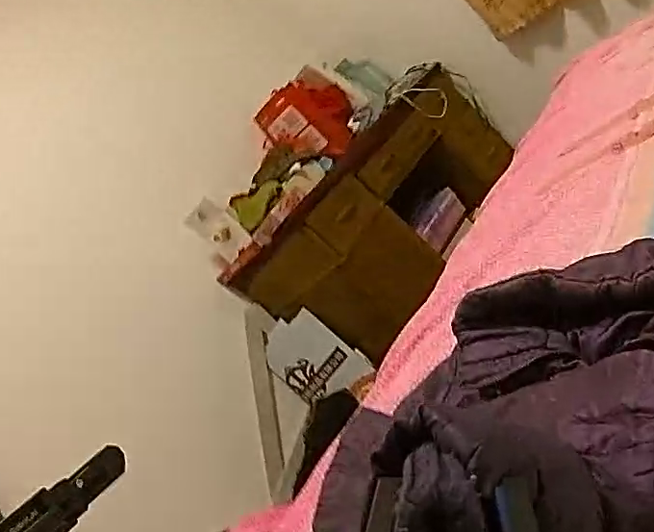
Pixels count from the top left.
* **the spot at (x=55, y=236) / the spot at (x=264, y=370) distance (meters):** 0.91
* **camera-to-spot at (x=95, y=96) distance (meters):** 2.17
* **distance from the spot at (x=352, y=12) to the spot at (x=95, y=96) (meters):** 1.12
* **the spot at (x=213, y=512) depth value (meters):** 1.90
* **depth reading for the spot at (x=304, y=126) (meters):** 2.33
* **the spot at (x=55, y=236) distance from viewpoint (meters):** 1.94
